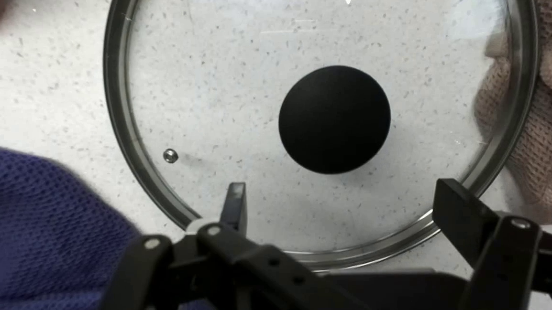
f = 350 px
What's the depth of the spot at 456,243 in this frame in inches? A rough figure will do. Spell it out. Six inches.
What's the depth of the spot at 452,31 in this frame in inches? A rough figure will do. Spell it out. Nine inches.
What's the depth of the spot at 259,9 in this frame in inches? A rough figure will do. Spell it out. Nine inches.
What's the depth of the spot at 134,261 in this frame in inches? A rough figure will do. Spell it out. Four inches.
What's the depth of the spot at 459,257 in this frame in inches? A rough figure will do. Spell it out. Twelve inches.
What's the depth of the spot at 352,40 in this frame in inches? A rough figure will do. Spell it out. Nine inches.
